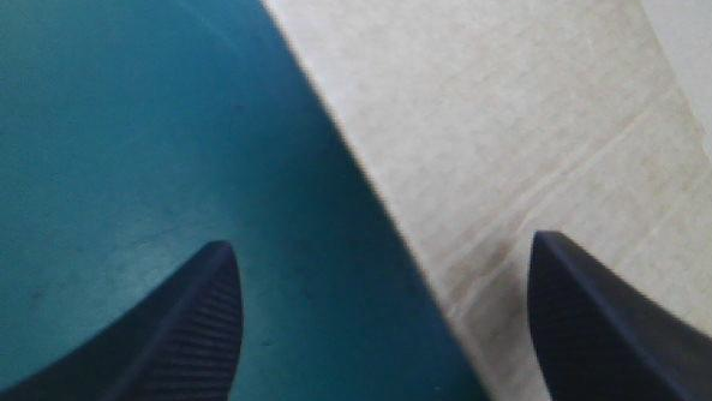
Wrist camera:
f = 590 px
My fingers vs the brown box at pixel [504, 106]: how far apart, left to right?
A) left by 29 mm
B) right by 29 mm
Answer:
B)
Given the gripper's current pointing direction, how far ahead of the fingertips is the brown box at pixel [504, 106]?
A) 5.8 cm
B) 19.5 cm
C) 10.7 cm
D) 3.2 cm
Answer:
D)
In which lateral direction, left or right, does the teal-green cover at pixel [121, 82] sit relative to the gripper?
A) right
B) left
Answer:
B)
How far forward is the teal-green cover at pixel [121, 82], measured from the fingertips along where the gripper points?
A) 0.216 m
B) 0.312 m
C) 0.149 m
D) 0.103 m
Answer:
D)
